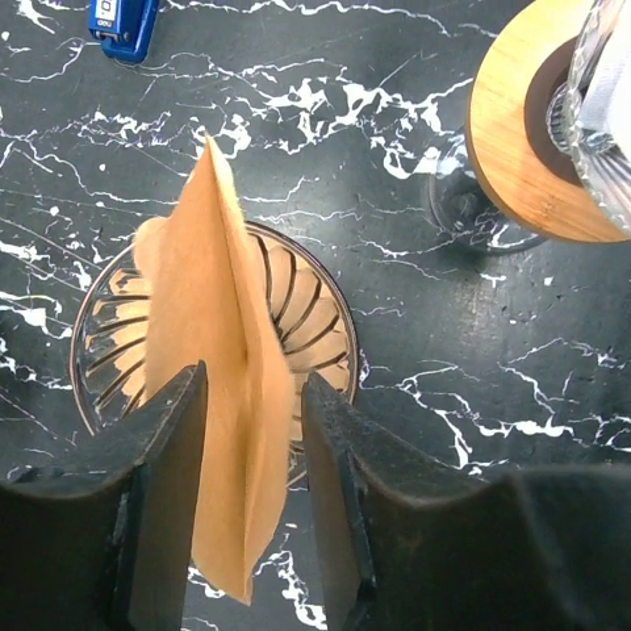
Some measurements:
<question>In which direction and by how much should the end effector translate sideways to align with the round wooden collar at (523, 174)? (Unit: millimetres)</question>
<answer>103 mm right</answer>
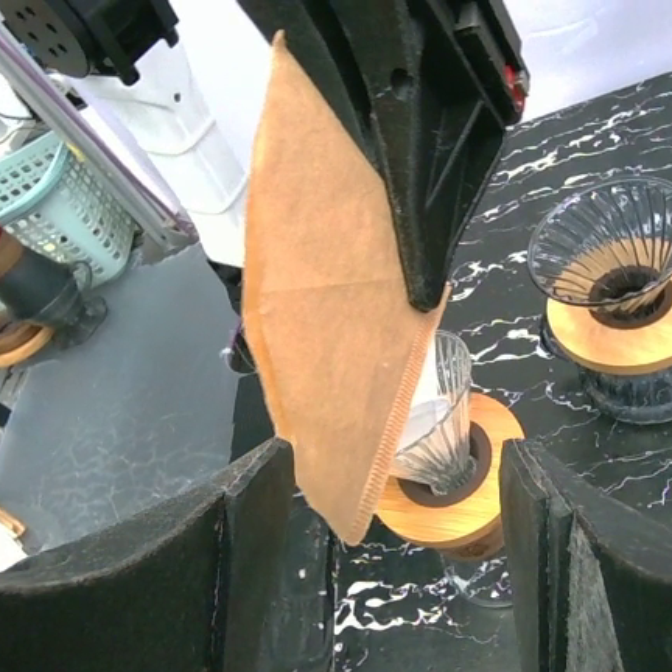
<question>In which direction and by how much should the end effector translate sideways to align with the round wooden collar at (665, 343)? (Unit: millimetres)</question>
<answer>167 mm right</answer>
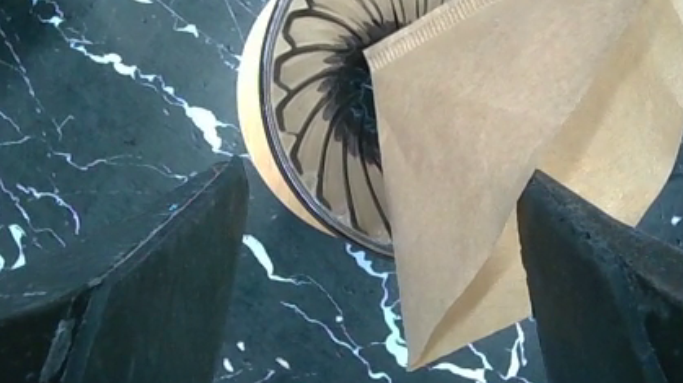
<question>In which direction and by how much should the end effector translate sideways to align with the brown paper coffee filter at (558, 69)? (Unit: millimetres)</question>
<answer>48 mm right</answer>
